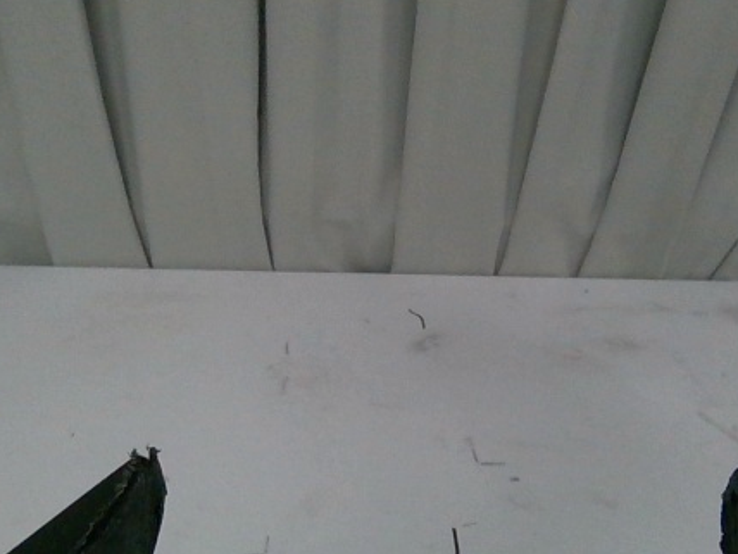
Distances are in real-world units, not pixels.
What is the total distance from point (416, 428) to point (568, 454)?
0.355 feet

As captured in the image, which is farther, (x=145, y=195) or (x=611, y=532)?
(x=145, y=195)

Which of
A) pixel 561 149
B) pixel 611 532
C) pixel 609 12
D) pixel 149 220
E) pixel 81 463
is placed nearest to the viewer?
pixel 611 532

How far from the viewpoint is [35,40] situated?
0.55 meters

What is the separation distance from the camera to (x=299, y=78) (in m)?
0.58

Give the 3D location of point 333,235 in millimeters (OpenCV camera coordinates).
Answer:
(-34, -40, 677)

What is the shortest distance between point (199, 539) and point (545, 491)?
0.22 meters

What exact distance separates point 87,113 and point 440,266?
35.3cm

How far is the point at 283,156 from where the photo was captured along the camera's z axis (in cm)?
62.4

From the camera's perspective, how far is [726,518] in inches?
3.83

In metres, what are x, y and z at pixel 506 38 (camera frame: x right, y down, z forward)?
(0.110, -0.190, 0.561)

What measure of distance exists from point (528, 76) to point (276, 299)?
0.30 m

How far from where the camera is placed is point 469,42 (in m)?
0.56

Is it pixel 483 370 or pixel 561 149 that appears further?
pixel 561 149

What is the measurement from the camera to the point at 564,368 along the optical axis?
0.57m

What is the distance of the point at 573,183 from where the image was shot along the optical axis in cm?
64.3

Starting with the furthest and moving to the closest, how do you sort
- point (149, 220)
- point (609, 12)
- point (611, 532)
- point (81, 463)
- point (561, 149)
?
point (149, 220) → point (561, 149) → point (609, 12) → point (81, 463) → point (611, 532)

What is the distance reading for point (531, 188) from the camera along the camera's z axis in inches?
25.34

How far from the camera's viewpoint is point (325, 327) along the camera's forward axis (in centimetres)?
61.3

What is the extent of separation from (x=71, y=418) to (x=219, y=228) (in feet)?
0.79

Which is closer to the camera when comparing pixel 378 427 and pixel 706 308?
pixel 378 427

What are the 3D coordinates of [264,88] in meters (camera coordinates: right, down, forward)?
(-0.089, -0.160, 0.598)

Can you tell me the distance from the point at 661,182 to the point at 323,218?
1.031 feet
